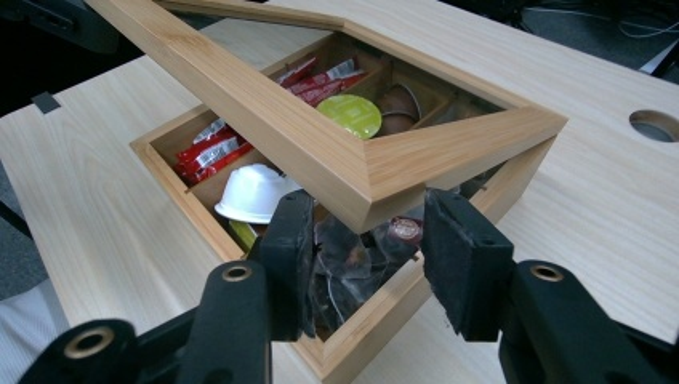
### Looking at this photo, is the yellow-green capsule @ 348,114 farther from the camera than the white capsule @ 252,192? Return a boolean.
True

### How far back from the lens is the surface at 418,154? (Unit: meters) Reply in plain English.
The surface at 418,154 is at a depth of 0.12 m.

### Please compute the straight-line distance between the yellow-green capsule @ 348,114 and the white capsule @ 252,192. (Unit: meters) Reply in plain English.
The distance separating the yellow-green capsule @ 348,114 and the white capsule @ 252,192 is roughly 0.10 m.

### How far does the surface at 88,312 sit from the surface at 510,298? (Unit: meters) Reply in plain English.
A straight line from the surface at 510,298 to the surface at 88,312 would be 0.31 m long.

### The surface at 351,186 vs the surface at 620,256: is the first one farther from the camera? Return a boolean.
False

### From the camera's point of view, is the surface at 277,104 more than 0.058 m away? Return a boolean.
True

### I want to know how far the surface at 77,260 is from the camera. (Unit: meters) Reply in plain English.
The camera sees the surface at 77,260 at a depth of 0.29 m.

